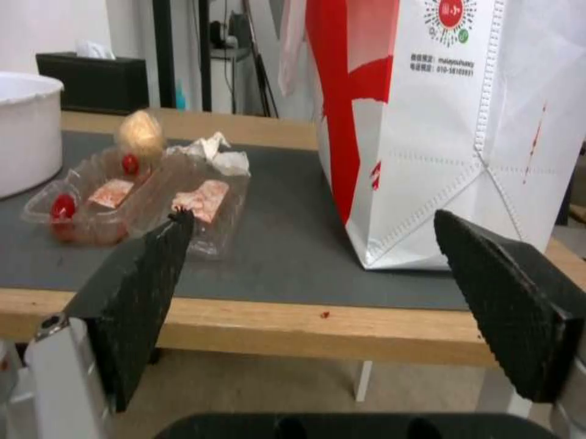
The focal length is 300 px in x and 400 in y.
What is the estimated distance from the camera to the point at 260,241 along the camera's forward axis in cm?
35.2

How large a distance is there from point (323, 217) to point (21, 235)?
0.348 metres

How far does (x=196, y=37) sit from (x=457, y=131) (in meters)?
1.320

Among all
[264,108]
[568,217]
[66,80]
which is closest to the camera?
[66,80]

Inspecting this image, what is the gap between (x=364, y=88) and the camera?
289 millimetres

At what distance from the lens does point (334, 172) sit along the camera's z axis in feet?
1.135

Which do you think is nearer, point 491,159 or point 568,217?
point 491,159

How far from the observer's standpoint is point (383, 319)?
0.911 ft

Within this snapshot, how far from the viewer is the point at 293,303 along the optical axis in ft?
0.922

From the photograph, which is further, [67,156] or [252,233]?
[67,156]

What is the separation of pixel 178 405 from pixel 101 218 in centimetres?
88.9

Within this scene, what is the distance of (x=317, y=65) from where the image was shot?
342mm

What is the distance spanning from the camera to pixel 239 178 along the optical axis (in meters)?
0.476

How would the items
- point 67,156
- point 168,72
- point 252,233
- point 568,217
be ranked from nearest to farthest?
point 252,233, point 67,156, point 168,72, point 568,217

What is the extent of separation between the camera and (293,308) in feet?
0.905

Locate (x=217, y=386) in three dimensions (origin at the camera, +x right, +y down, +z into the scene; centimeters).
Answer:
(-29.0, 47.3, 110.7)

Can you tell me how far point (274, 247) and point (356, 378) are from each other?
0.980m

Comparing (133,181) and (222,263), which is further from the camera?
(133,181)

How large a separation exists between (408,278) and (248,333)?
17.8 cm

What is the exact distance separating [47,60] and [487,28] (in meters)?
0.863

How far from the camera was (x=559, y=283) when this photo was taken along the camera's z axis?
0.261ft

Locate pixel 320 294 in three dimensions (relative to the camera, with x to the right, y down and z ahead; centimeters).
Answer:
(2.6, 5.6, 29.3)

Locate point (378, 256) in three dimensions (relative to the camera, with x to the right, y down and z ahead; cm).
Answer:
(9.0, 3.0, 31.8)
